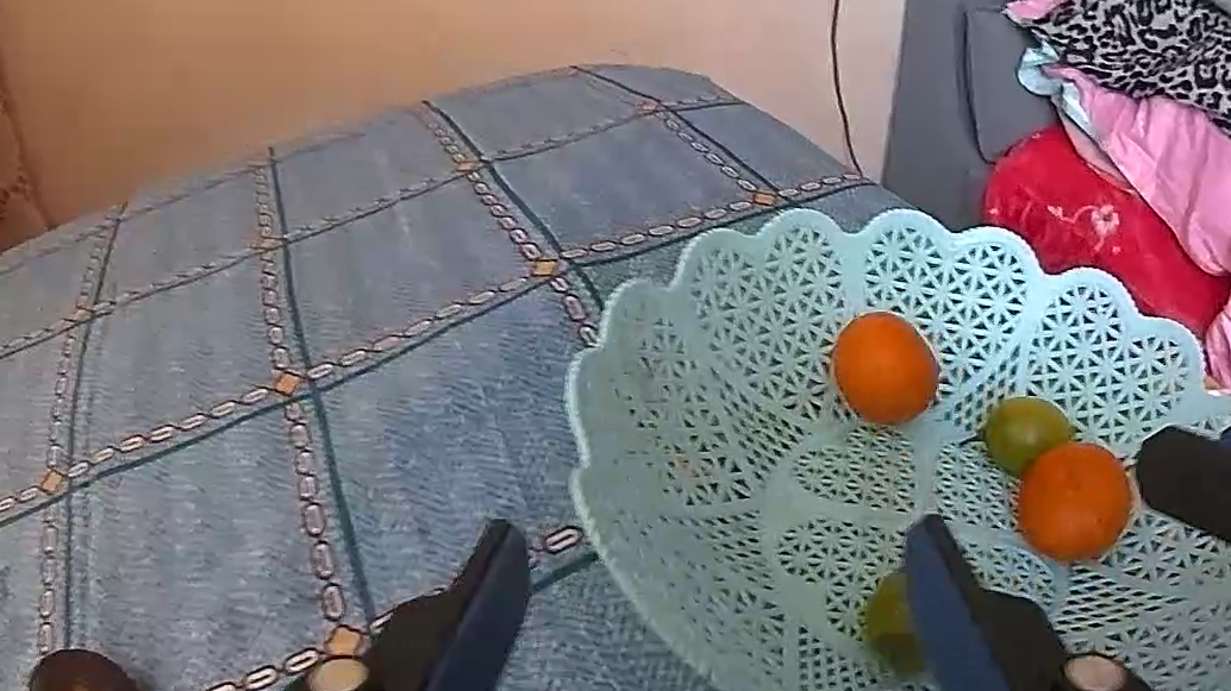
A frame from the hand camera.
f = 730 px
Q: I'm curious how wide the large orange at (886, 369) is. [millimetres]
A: 33 millimetres
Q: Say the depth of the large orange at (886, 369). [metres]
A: 0.239 metres
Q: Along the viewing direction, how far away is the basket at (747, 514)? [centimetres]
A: 22.4 centimetres
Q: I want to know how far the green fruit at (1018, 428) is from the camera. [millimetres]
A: 229 millimetres
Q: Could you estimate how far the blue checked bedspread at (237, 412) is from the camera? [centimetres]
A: 25.6 centimetres
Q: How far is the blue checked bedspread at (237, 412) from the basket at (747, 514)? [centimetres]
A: 21.2 centimetres
